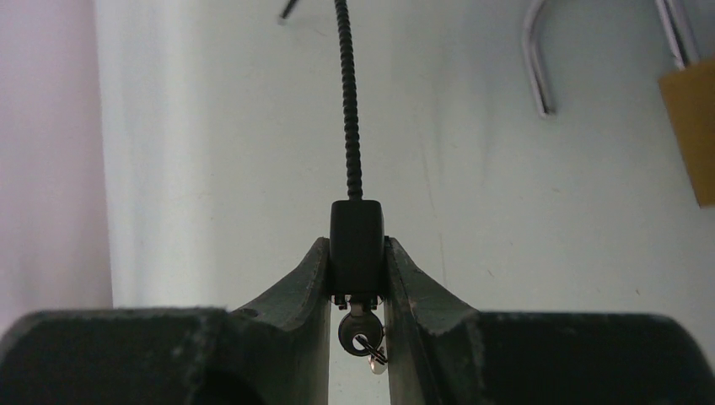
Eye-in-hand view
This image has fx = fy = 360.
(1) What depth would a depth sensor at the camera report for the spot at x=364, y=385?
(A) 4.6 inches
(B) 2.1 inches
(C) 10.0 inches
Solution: (C)
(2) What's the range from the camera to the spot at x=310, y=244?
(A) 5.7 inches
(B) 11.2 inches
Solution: (B)
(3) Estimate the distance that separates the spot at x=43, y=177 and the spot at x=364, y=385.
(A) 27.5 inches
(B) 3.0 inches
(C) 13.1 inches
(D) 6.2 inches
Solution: (A)
